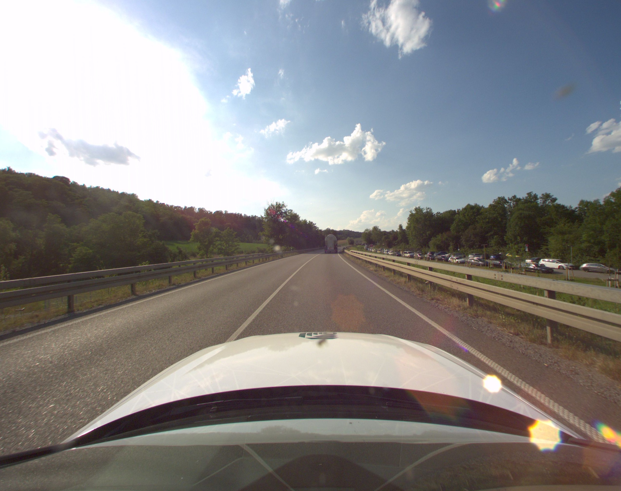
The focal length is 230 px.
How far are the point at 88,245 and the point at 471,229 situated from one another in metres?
127

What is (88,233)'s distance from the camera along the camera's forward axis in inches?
3068

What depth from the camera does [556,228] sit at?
58437 mm

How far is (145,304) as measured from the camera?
6173 mm

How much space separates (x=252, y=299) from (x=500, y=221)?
91270 mm

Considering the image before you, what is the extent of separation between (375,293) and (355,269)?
7.11 meters

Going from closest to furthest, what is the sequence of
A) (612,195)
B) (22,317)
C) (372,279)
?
(22,317) → (372,279) → (612,195)

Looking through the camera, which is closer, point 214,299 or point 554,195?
point 214,299

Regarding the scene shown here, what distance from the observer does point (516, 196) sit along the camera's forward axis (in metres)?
77.4

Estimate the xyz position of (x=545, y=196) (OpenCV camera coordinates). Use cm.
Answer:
(7562, -1549, 7620)

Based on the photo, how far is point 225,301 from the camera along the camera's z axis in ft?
21.0

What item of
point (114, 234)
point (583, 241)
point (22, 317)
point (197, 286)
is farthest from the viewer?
point (114, 234)

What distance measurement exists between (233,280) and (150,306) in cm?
426

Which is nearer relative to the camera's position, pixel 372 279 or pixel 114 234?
pixel 372 279

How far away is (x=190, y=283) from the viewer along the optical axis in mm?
9698

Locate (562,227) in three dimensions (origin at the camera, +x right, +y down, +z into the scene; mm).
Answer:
(61785, -3979, 57882)

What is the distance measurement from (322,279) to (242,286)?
3439mm

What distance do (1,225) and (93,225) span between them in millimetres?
25584

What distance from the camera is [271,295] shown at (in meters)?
6.97

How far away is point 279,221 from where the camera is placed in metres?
56.7

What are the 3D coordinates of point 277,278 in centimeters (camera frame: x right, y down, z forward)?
(-170, 156, 1055)

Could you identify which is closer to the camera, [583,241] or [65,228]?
[583,241]

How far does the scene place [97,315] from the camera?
5.14 m
